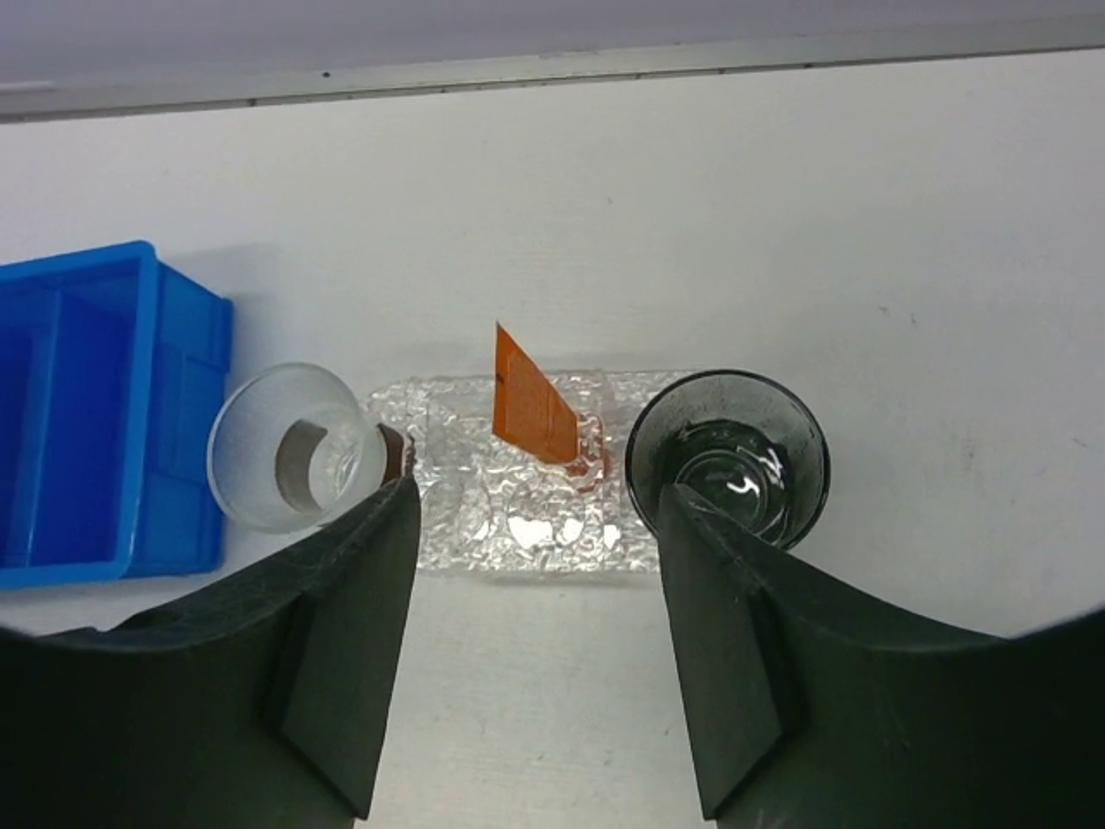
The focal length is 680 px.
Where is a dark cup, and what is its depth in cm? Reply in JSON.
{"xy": [727, 432], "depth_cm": 33.5}
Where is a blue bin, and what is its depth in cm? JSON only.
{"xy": [113, 341], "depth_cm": 47.5}
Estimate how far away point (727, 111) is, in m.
0.44
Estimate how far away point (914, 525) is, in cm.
36.1
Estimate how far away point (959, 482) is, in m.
0.36
